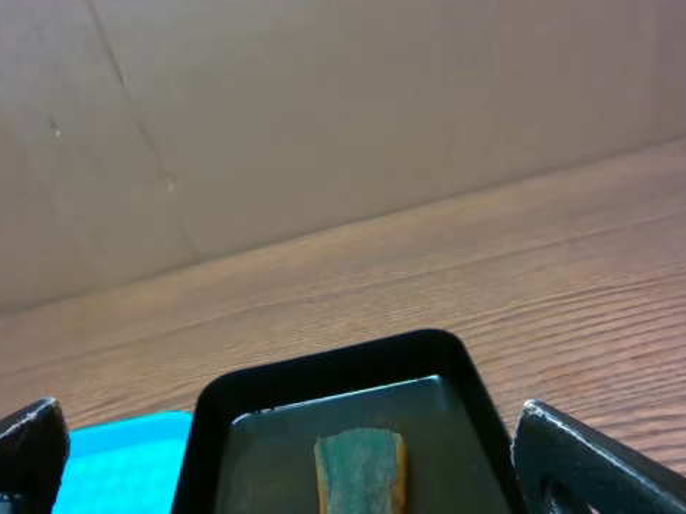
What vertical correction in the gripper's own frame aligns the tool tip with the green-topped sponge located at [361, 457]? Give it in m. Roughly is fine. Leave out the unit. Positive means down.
0.05
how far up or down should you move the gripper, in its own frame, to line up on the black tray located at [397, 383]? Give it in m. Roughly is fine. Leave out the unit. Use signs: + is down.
0.16
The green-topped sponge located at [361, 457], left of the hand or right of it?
right
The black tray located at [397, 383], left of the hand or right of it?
right
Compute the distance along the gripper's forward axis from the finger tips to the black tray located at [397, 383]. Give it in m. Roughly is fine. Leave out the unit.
0.20
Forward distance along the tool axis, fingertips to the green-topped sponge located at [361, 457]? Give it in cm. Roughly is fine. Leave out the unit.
4
